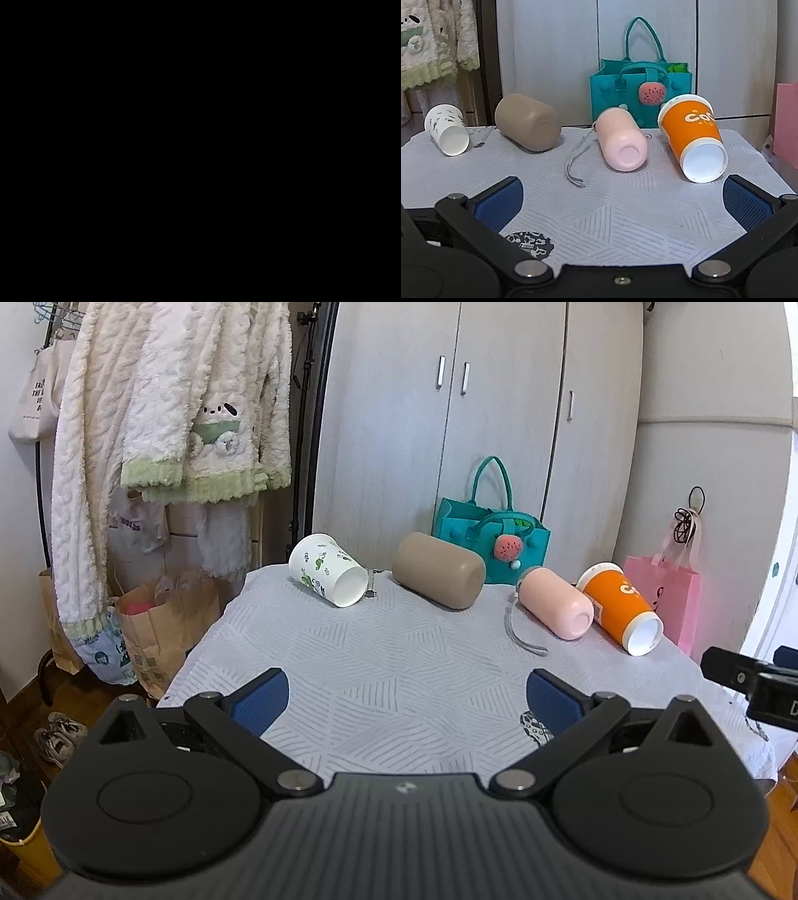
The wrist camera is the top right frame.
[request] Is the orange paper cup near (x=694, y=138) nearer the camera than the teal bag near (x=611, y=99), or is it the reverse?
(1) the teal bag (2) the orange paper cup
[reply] 2
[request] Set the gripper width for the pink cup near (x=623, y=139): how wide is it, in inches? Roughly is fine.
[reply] 2 inches
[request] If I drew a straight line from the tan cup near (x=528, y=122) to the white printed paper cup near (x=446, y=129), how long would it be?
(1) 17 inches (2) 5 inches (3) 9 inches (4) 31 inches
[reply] 2
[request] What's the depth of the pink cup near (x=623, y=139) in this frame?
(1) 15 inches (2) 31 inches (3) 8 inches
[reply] 1
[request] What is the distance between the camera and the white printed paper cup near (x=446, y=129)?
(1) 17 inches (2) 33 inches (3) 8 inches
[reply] 1
